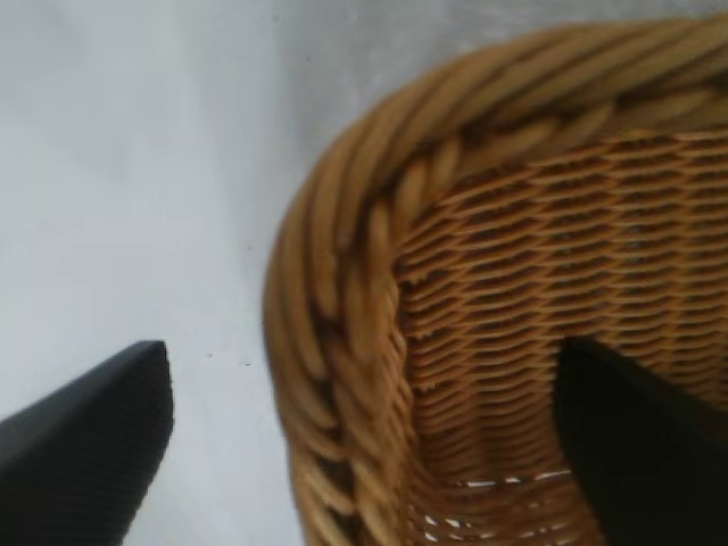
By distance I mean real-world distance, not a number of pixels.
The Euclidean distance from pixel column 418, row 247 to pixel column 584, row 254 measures 2.1 inches.
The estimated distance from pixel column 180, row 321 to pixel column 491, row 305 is 3.7 inches.
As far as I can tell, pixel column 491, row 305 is 7.2 inches from the camera.
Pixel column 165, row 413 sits 4.7 inches from the camera.
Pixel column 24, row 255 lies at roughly 6.1 inches from the camera.
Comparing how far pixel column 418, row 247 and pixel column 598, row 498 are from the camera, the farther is pixel column 418, row 247.
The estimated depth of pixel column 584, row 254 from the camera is 7.3 inches.
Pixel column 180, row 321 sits 6.7 inches from the camera.
